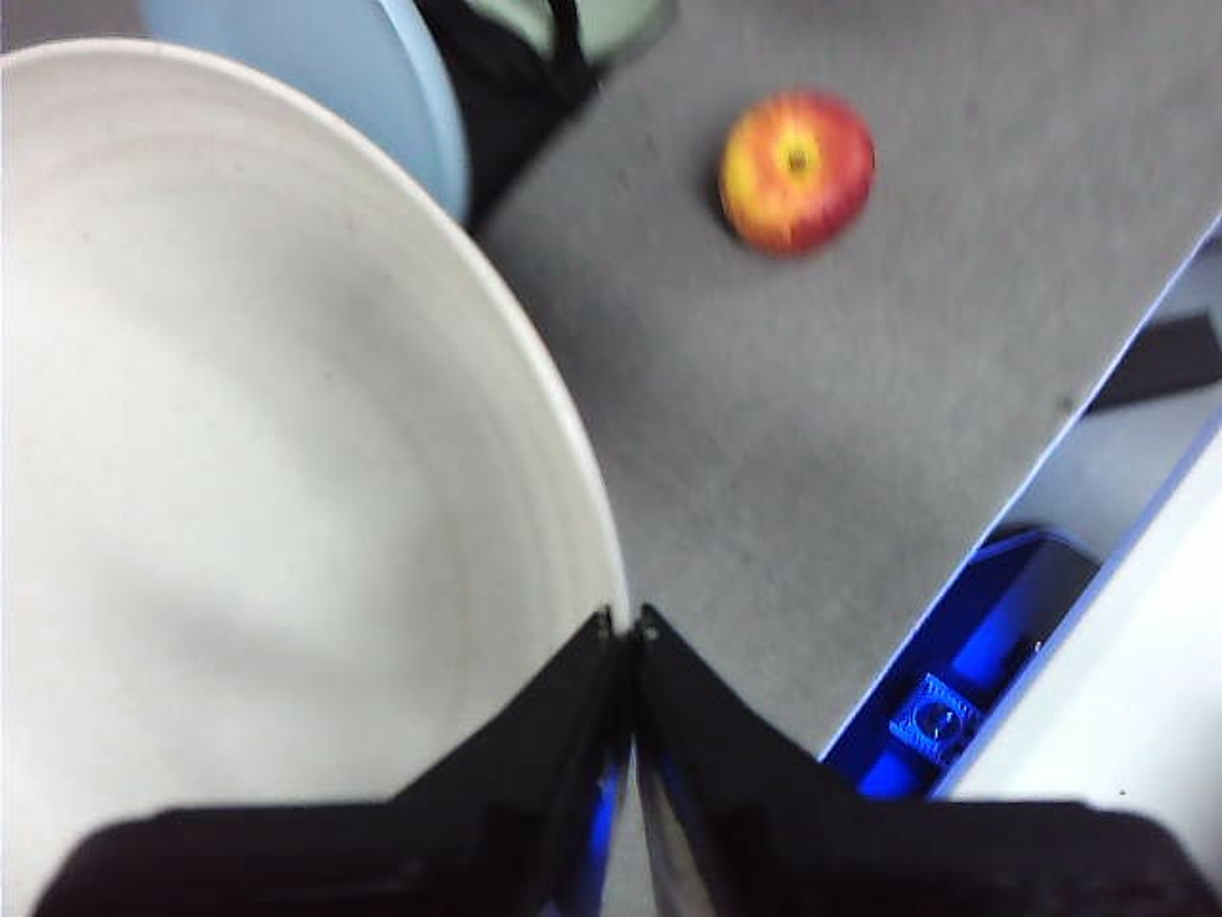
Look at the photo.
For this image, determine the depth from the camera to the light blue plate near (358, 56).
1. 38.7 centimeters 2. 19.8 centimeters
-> 1
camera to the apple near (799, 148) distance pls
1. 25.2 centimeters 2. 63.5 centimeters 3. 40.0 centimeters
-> 3
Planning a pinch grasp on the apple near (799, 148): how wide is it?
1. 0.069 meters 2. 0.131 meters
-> 1
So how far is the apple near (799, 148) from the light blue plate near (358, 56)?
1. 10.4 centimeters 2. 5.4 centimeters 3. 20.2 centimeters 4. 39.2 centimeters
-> 3
